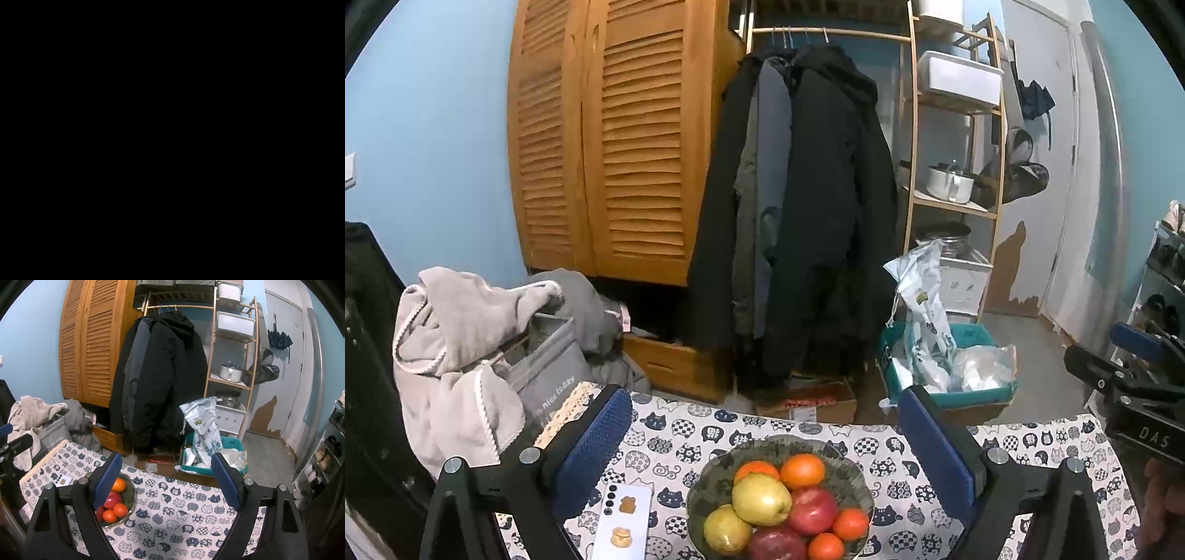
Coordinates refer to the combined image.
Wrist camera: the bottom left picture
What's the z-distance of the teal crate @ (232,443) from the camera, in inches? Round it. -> Around 30 inches.
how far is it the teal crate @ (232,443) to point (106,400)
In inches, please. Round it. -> Just about 34 inches.
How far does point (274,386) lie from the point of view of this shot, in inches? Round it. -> Point (274,386) sits about 47 inches away.
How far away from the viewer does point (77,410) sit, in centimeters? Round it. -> Roughly 82 centimeters.
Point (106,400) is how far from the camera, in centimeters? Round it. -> I'd estimate 84 centimeters.
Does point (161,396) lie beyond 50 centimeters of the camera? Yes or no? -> Yes
